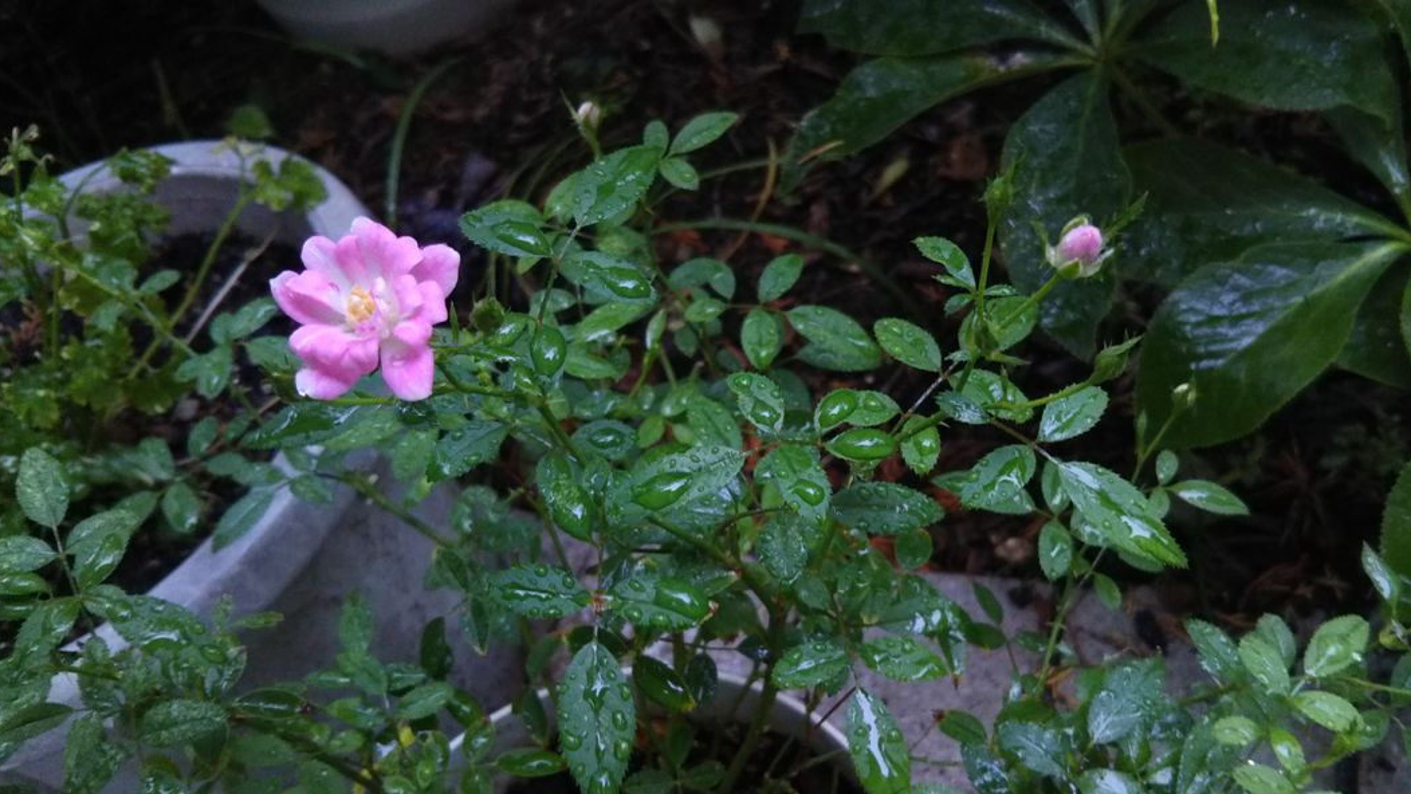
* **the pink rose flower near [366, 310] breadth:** 1.8 inches
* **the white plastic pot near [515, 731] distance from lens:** 26.4 inches
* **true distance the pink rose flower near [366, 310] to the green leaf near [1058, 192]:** 13.7 inches
